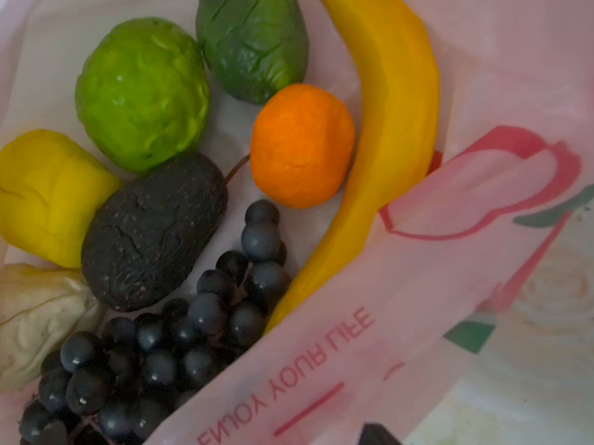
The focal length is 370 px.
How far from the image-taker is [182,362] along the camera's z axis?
0.154 metres

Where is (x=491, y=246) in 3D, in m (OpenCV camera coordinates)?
(0.058, 0.008, 0.131)

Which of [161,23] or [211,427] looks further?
[161,23]

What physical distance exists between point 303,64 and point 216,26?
47 millimetres

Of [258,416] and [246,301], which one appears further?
[246,301]

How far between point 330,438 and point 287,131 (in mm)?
111

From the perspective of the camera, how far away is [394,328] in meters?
0.123

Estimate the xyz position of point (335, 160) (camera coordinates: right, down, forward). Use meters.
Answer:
(0.015, -0.026, 0.173)

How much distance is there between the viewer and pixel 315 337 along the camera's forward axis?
0.397ft

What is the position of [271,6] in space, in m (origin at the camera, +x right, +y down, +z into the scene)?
(-0.014, -0.094, 0.176)

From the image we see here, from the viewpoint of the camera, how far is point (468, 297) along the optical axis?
12.7 centimetres

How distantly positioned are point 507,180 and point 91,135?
0.174m

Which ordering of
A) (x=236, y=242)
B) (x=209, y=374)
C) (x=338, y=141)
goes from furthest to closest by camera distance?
(x=236, y=242)
(x=338, y=141)
(x=209, y=374)

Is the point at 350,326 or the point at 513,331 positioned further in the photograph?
the point at 513,331

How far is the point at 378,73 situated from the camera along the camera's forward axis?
178 mm

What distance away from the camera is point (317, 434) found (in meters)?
0.115

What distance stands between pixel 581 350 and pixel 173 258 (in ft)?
0.585

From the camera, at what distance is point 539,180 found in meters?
0.137

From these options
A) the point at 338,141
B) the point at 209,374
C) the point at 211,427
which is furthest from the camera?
the point at 338,141

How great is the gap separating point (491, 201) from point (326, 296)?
0.060 m

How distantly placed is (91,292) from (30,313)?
3.0 cm

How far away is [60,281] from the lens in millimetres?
166

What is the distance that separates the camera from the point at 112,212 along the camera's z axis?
16.1cm
